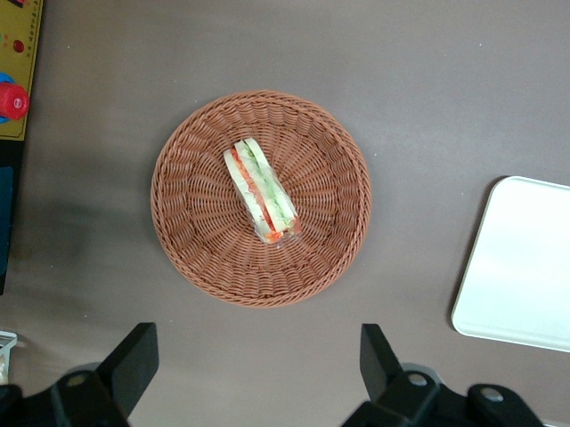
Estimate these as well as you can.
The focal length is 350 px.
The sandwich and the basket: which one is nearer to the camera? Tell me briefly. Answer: It looks like the sandwich is nearer.
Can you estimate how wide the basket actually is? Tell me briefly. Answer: About 293 mm across.
